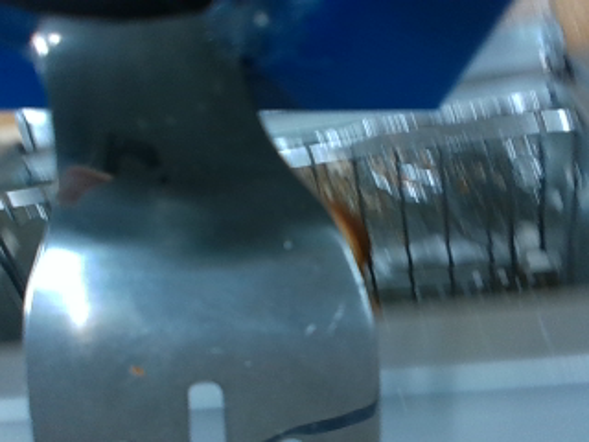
[request] From where the camera stands, is the surface at (507, 87) or the surface at (486, 400) closer?
[reply] The surface at (486, 400).
[request] which one is more distant the surface at (462, 137) or the surface at (560, 372)
[reply] The surface at (462, 137).
[request] How far away does the surface at (369, 137) sit from the point where this was shot?
[reply] Around 26.9 cm.
[request] How far from the surface at (519, 118) is the surface at (446, 415)?
[reply] Around 15.5 cm.
[request] From where this photo was taken, how far away is the surface at (519, 118)?
[reply] Around 25.6 cm.
